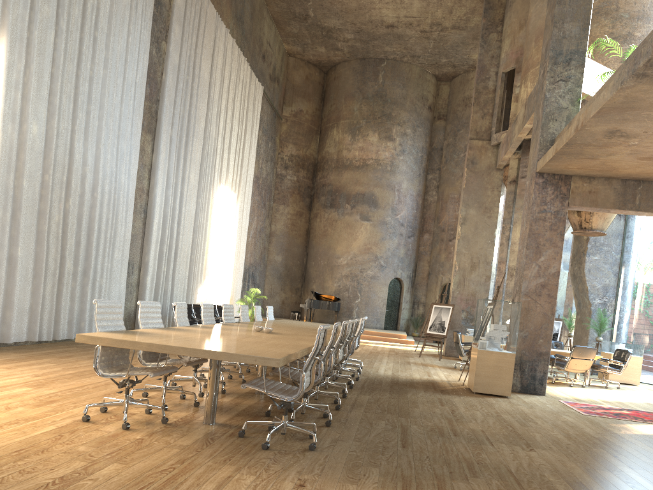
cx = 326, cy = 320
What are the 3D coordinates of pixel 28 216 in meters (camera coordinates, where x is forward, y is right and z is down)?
(8.58, -4.56, -1.59)

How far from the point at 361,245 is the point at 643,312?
56.9 feet

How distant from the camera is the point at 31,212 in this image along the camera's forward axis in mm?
8620

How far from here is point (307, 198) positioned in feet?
83.0

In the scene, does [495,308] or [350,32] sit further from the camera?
[495,308]

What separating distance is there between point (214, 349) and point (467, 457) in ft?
7.76

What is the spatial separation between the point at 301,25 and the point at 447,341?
13.4 metres

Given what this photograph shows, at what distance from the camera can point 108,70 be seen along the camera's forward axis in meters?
10.1

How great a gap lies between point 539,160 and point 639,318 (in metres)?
25.1

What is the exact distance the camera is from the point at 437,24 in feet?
66.0

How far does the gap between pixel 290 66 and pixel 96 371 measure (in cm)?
2258

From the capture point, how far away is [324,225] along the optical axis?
2432cm

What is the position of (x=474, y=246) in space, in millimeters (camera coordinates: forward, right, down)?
(16666, 4390, -2206)

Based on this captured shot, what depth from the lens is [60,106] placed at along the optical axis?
29.7ft

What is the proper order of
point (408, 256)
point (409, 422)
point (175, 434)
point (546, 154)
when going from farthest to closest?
point (408, 256)
point (546, 154)
point (409, 422)
point (175, 434)

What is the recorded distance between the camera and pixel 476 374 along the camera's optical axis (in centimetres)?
903

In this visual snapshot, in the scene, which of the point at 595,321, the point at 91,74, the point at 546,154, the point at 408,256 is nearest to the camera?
the point at 546,154

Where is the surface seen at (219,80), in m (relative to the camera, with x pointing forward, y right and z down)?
(15.78, -3.03, -6.78)

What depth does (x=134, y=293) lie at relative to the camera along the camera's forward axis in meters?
12.6

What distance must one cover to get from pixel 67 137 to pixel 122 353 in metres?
5.93

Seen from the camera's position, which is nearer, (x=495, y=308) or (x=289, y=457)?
(x=289, y=457)

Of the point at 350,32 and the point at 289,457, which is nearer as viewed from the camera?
the point at 289,457

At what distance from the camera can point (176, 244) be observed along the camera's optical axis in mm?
14152
